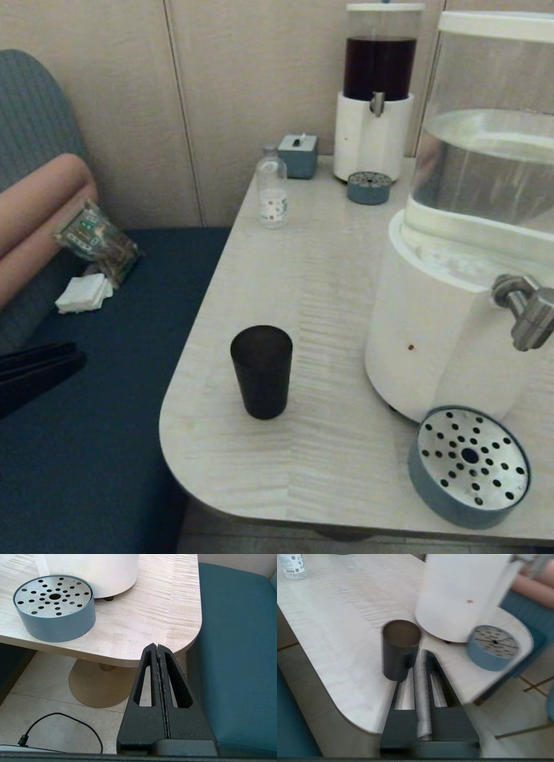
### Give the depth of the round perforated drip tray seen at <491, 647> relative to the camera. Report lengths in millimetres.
around 475 mm

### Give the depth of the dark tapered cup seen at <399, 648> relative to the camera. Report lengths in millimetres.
around 336 mm

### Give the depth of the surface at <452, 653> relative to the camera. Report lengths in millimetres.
around 515 mm

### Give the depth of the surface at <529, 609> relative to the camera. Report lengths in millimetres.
around 1264 mm

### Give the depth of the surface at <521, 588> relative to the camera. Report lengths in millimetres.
around 1199 mm

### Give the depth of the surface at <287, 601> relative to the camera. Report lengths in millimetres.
around 538 mm

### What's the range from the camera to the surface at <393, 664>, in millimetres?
around 371 mm

